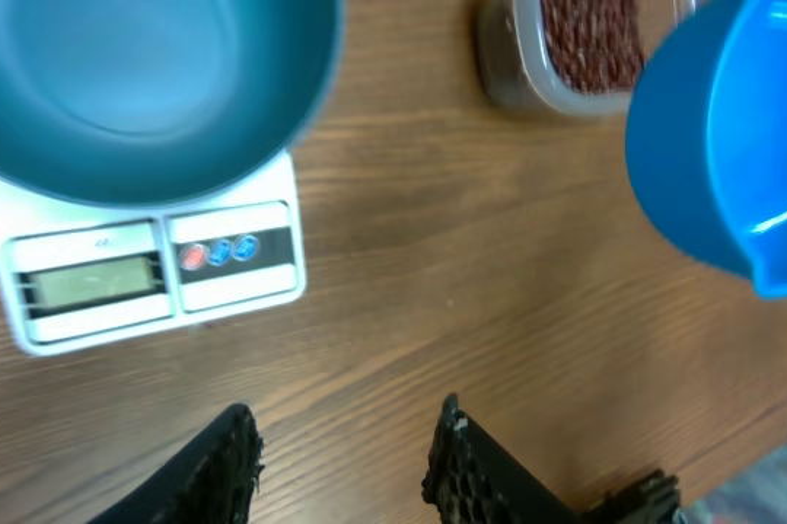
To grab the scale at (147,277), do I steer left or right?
From what I can see, left.
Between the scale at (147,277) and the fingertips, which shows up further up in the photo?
In the photo, the scale at (147,277) appears further up.
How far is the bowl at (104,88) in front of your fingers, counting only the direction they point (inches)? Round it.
It's 6 inches.
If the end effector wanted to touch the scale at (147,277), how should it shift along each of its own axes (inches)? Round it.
The gripper should go 4 inches left, 2 inches down and 6 inches forward.
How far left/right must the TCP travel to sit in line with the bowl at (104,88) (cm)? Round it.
It's 12 centimetres left.
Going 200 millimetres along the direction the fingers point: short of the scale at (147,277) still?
no
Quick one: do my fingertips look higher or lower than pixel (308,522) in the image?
In the image, the fingertips appear higher than pixel (308,522).
